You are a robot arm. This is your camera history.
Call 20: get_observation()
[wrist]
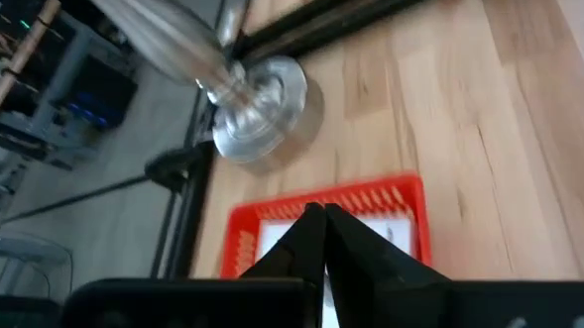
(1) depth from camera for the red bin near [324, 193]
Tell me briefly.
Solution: Somewhere near 8.5 in.
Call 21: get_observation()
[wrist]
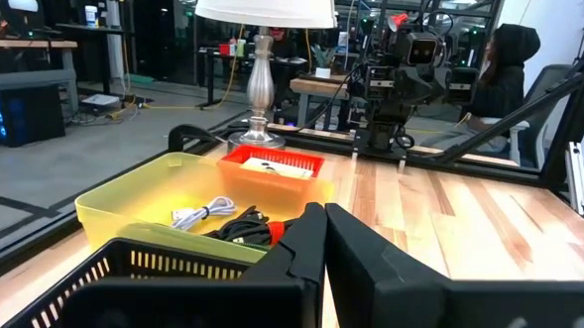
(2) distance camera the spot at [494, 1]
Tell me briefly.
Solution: Roughly 133.6 in from the viewpoint.
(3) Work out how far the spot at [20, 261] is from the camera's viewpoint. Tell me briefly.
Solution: About 13.0 in from the camera.
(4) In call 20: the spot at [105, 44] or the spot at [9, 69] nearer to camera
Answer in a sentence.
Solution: The spot at [9, 69] is closest.
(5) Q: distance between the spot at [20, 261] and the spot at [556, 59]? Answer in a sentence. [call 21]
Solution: They're about 182.8 in apart.
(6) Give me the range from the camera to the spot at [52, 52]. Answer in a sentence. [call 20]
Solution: It's roughly 115.2 in from the lens.
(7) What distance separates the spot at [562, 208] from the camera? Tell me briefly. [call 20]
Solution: Maybe 7.1 in.
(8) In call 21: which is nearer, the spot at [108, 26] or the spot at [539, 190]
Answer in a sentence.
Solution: It looks like the spot at [539, 190] is nearer.
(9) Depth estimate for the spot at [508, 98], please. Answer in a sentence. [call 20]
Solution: I'd estimate 8.7 in.
